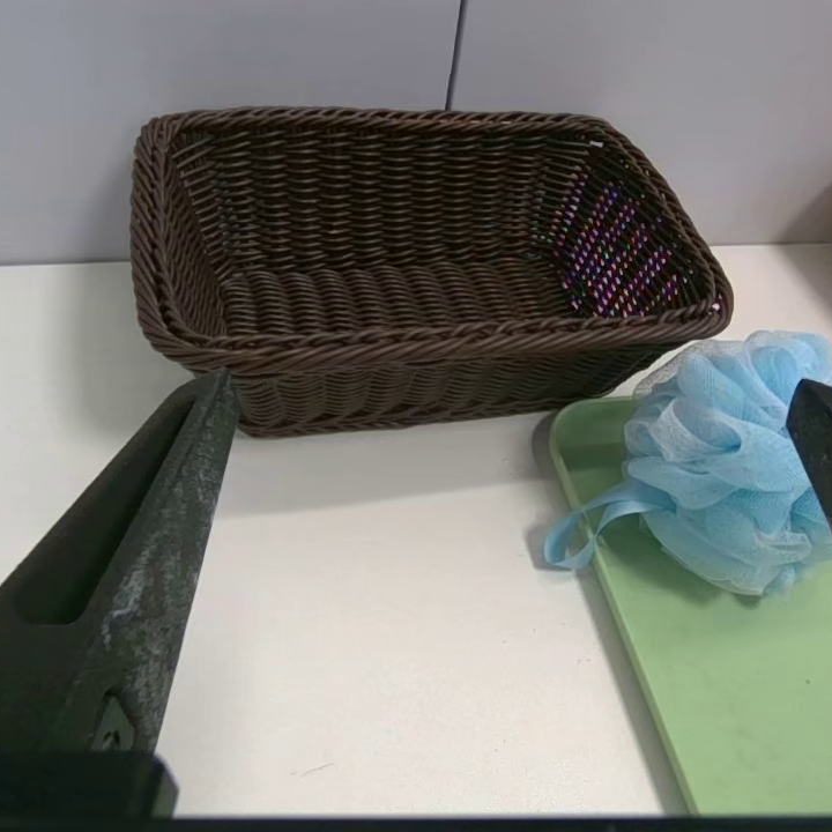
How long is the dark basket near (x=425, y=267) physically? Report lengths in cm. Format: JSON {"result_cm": 29.5}
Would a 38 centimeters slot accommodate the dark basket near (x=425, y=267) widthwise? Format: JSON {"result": true}
